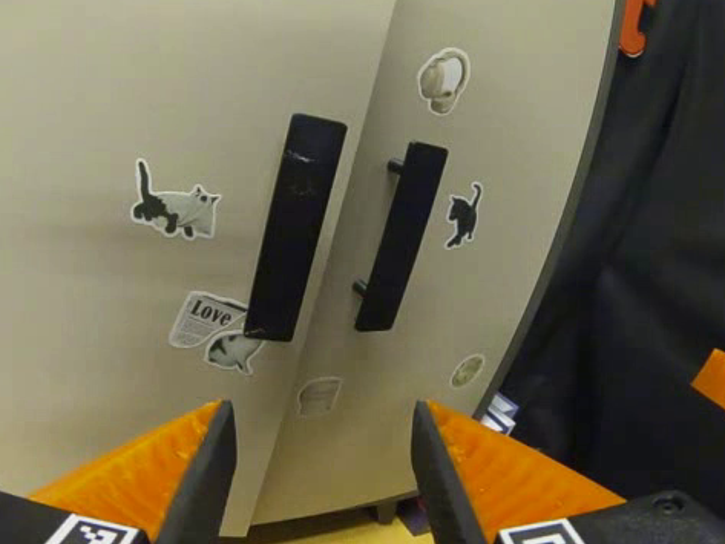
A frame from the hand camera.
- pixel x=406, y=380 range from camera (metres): 0.53
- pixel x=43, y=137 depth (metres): 0.24
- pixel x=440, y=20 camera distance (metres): 0.33
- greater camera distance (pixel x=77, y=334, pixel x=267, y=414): pixel x=267, y=414
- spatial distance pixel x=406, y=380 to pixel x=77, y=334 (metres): 0.35
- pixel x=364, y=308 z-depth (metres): 0.44
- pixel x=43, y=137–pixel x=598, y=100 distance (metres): 0.52
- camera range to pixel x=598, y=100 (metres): 0.46
